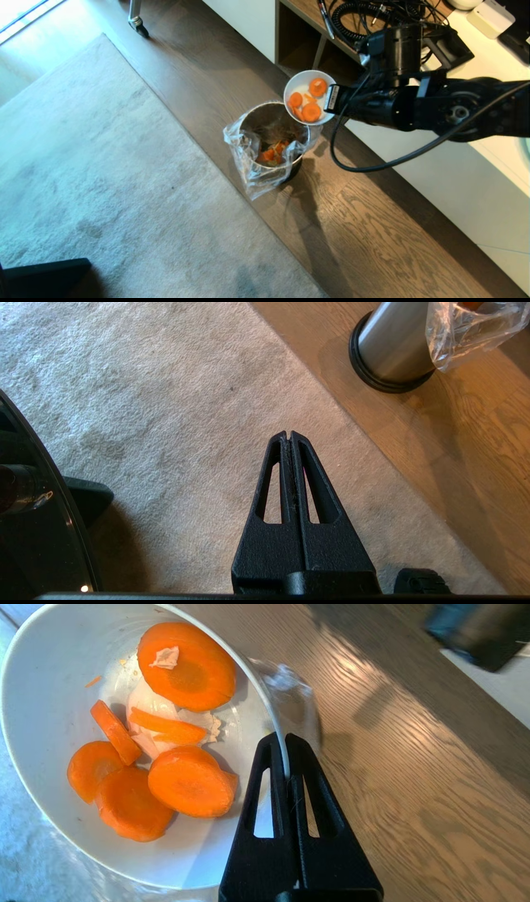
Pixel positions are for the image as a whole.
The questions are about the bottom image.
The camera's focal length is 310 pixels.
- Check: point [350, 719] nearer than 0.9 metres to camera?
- Yes
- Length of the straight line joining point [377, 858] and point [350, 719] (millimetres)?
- 249 millimetres
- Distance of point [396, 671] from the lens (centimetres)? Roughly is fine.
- 50 centimetres
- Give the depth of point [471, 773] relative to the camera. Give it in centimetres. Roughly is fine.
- 49 centimetres
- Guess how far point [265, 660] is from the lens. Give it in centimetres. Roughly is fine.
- 55 centimetres
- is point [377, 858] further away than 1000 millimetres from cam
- No
